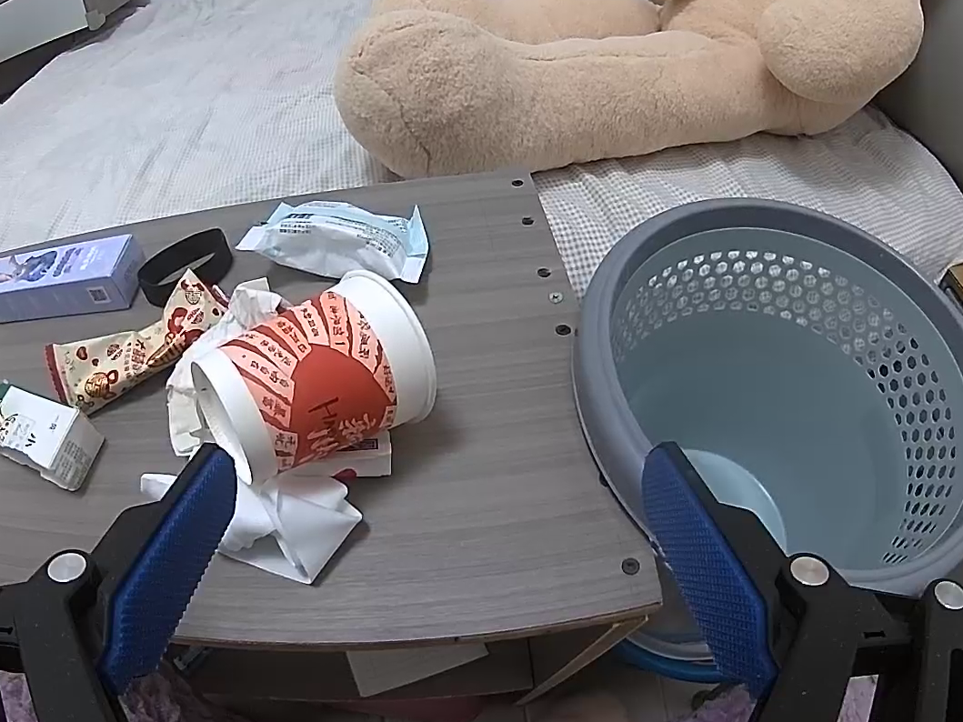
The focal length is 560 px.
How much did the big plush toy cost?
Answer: Can't tell from a photo.
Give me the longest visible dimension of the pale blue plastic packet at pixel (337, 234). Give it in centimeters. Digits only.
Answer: 11.1
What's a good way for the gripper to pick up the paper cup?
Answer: Squeeze it gently around the middle so the thin sides don't crush.
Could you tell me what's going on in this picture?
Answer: A gripper with two blue-padded fingers is over a wood-grain table scattered with tissues, wrappers, small boxes and a tipped-over paper cup, with an empty basket to the right and a big plush toy on a bed behind.
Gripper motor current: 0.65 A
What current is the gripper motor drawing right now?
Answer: 0.65 A
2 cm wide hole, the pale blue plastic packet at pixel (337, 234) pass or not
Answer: no
